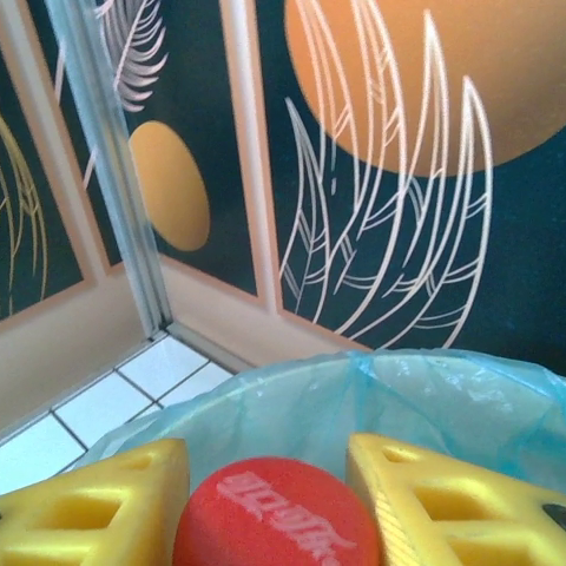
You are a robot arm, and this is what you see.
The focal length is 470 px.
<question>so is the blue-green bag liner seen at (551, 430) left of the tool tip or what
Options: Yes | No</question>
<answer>No</answer>
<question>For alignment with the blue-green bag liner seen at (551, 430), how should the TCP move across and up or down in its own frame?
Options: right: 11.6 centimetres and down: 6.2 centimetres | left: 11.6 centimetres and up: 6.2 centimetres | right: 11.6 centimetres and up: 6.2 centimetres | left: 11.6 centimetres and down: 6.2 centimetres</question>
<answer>right: 11.6 centimetres and down: 6.2 centimetres</answer>
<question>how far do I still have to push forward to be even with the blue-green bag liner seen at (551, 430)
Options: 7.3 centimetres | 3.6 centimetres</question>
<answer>7.3 centimetres</answer>
